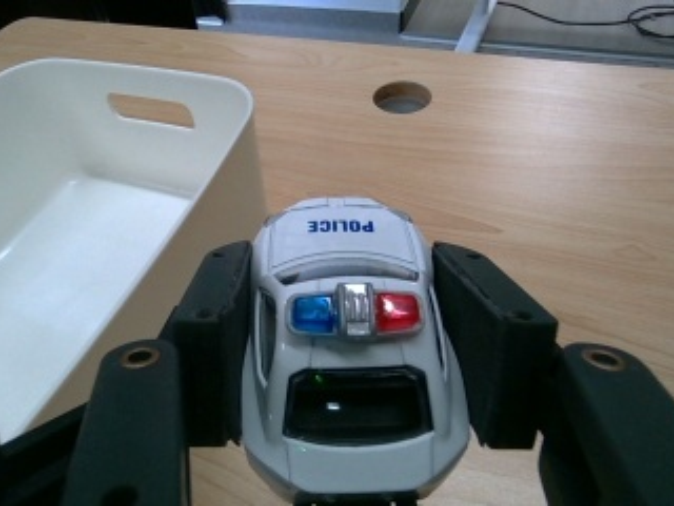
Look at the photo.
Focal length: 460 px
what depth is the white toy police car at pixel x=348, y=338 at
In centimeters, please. Maybe 8.0 cm.
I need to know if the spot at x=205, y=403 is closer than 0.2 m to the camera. Yep.
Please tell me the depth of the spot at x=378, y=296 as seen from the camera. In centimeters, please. Its depth is about 8.3 cm.
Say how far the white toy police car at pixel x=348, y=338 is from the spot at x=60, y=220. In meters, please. ~0.326 m
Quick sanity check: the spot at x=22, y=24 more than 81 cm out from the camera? Nope.
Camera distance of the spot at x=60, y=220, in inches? Around 12.8 in.
